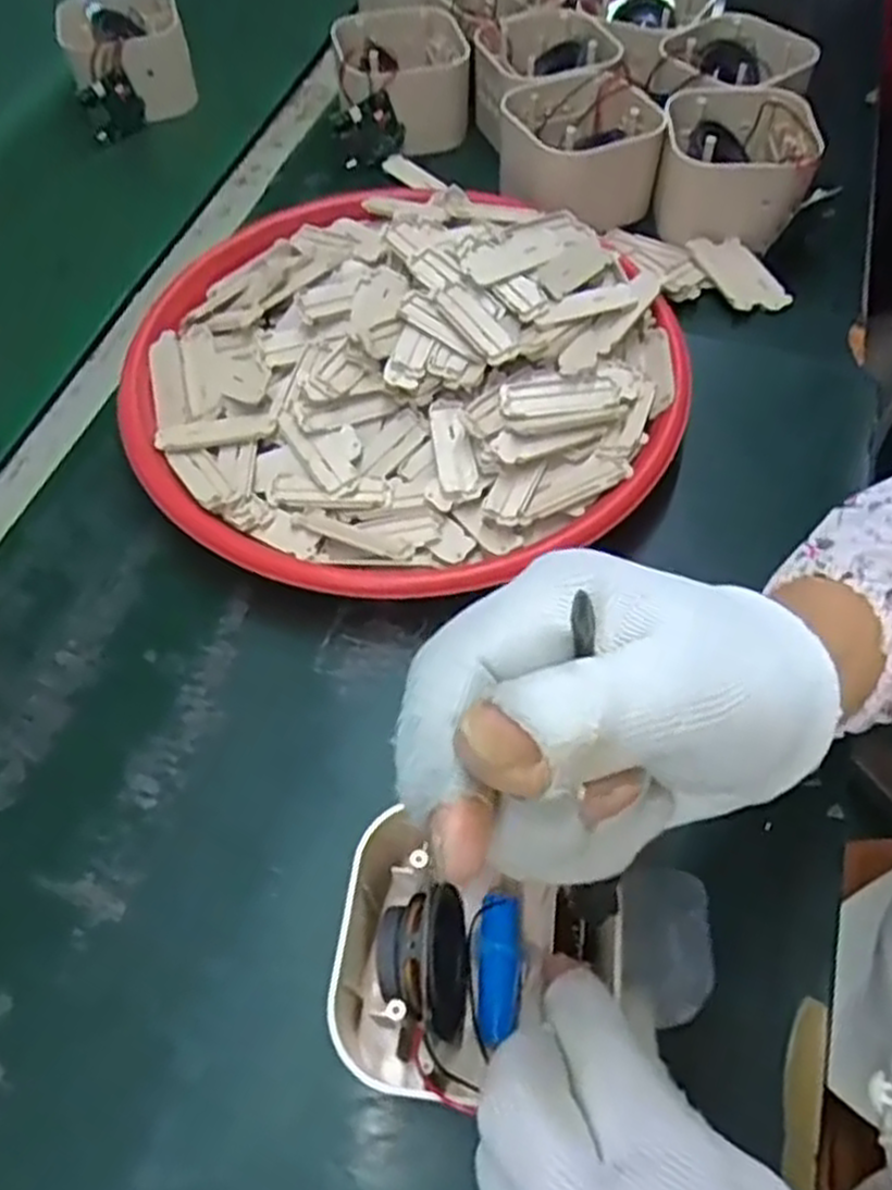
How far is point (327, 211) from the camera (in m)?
0.421
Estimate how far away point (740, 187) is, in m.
0.505
